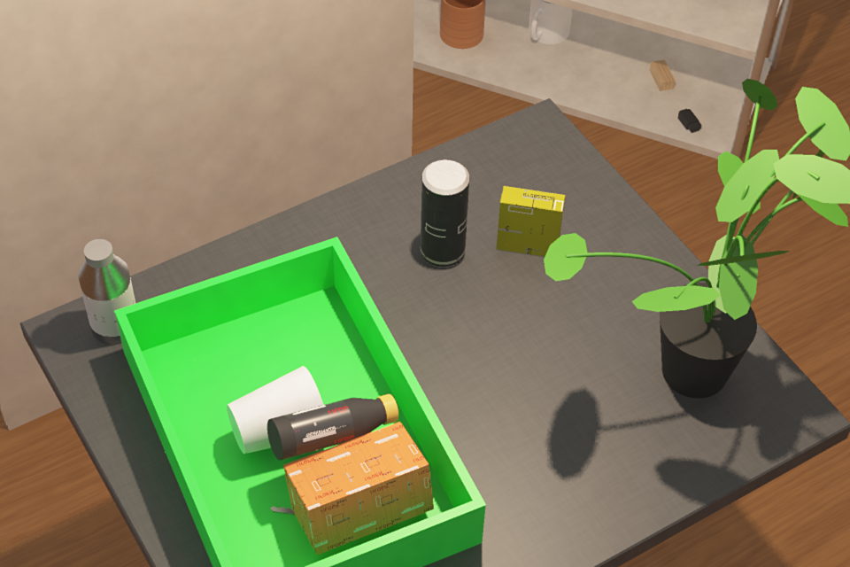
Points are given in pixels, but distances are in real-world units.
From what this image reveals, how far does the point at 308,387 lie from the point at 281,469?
9.7 cm

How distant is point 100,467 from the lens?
5.279ft

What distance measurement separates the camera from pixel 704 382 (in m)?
1.643

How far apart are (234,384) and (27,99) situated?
0.558 m

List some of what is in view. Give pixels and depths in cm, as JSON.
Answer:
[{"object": "cup", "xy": [269, 406], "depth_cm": 157.3}]

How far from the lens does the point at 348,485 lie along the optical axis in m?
1.504

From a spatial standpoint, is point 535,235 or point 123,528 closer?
point 535,235

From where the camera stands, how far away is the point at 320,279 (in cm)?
174.5

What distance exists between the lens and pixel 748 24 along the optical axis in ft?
8.766

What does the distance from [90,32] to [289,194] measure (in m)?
0.524

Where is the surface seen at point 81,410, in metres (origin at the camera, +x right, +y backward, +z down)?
(-0.373, -1.653, 0.138)

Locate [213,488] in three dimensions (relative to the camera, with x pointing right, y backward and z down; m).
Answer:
(-0.220, -1.591, 0.214)

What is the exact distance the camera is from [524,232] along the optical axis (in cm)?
177.5

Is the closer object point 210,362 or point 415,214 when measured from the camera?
point 210,362

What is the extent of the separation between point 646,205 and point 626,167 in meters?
0.981

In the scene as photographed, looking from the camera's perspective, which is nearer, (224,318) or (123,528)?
(224,318)

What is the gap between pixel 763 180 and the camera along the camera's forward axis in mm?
1492

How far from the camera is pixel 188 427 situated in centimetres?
163.8
